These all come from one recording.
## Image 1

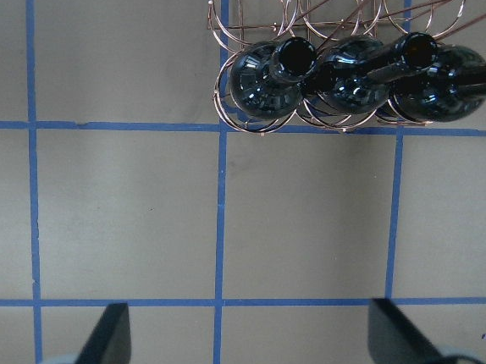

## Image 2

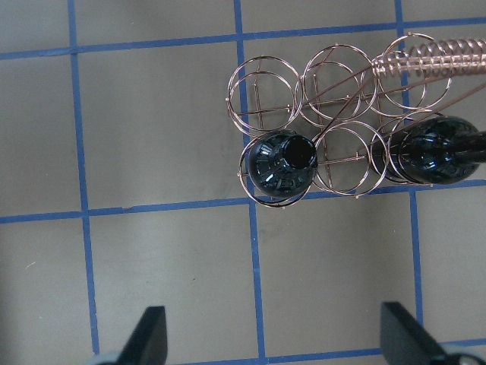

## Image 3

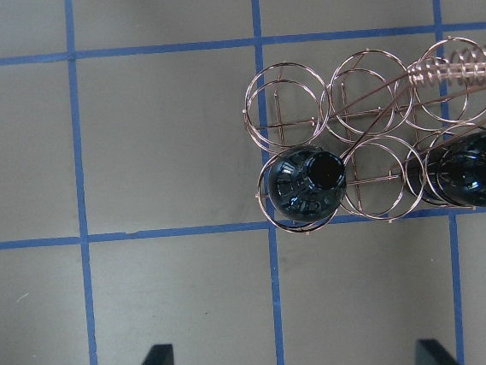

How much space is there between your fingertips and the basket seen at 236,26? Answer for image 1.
411 mm.
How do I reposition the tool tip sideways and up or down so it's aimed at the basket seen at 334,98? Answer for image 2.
119 mm to the right; 147 mm up.
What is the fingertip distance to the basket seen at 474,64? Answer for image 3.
159 mm.
